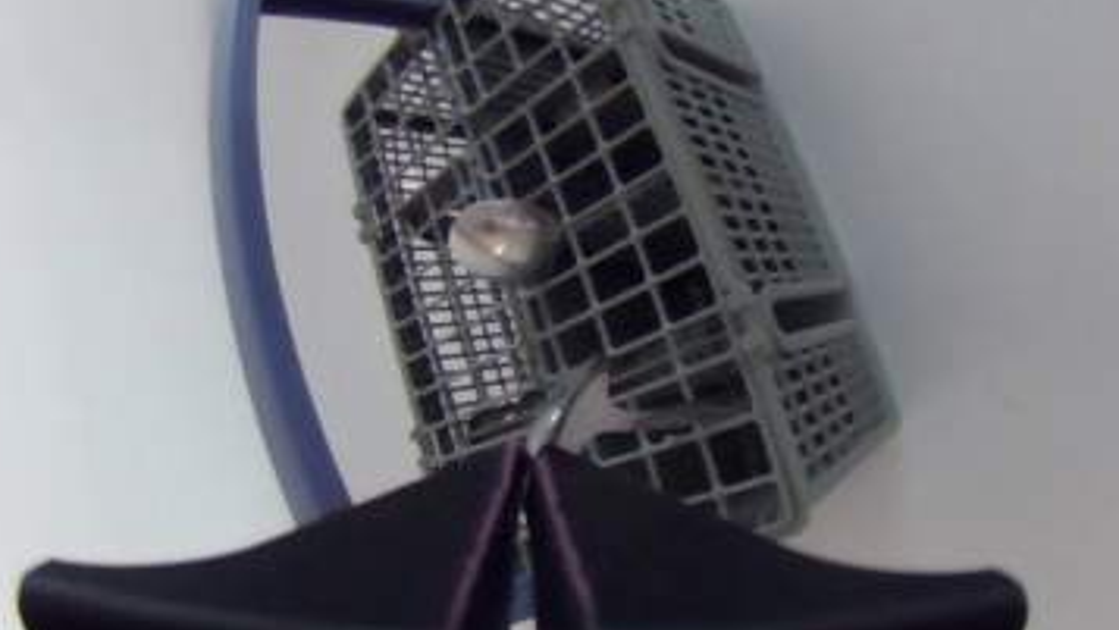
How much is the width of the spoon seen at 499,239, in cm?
3.4 cm
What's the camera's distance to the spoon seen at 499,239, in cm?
21.3 cm
